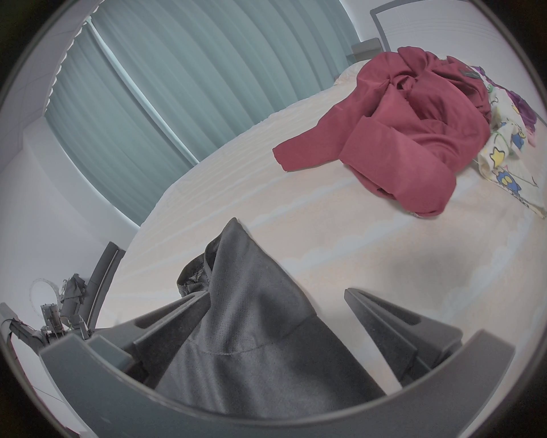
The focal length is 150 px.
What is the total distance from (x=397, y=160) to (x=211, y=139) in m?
1.413

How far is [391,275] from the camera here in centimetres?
8.2

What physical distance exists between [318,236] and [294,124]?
421mm

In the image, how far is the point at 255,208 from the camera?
0.707 ft

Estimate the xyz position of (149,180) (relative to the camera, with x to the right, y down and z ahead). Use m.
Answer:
(-1.407, -0.441, 1.344)

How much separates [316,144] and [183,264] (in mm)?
279

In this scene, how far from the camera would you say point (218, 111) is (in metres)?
1.002

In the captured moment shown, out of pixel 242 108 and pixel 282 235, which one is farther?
pixel 242 108

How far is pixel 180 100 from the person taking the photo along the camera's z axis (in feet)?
2.888

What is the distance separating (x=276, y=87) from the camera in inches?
35.80

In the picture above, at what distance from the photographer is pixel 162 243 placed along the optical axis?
341 mm

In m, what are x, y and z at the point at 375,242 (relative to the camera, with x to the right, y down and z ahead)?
(0.082, 0.018, 0.102)

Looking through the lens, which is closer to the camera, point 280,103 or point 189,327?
point 189,327

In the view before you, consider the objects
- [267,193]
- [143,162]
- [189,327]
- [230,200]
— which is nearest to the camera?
[189,327]

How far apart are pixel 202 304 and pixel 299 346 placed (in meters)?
0.068

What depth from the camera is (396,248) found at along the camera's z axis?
0.296 ft

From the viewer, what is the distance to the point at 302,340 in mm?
80

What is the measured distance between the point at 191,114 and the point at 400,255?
148.9 centimetres

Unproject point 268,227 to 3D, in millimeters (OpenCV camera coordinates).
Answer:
(-5, 9, 176)

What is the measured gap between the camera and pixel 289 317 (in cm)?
9.5

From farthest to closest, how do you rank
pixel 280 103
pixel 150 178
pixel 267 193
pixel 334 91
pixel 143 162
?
pixel 150 178, pixel 143 162, pixel 280 103, pixel 334 91, pixel 267 193

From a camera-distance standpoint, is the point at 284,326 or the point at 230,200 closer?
the point at 284,326

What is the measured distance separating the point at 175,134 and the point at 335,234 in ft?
5.047
